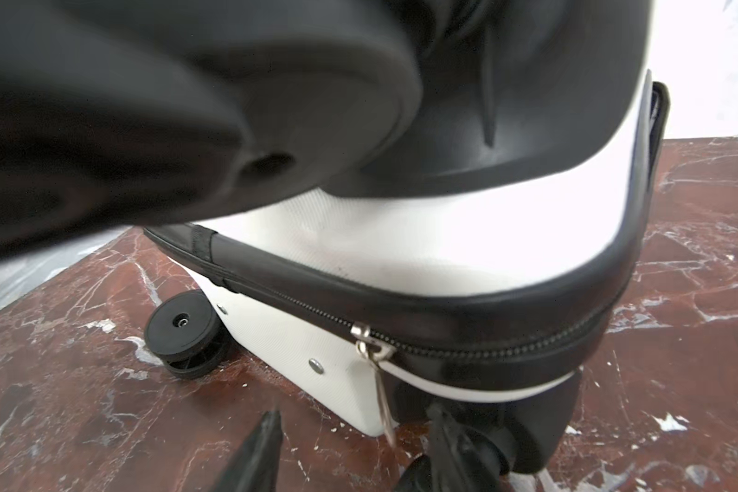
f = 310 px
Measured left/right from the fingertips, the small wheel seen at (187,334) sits thirteen centimetres to the left.
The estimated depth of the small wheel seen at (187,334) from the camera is twenty-five centimetres.
